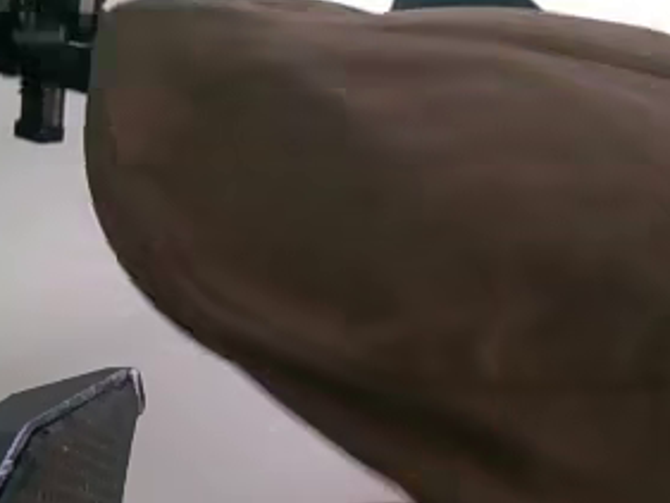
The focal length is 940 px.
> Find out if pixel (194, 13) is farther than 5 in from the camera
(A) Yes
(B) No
A
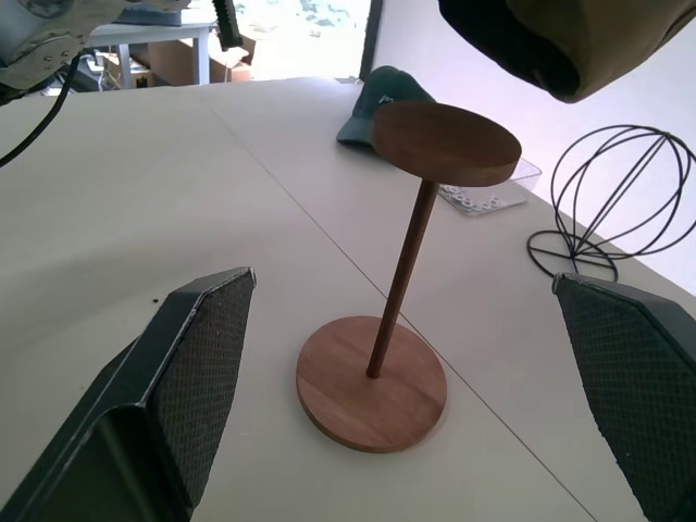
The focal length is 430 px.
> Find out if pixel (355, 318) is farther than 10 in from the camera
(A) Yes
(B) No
A
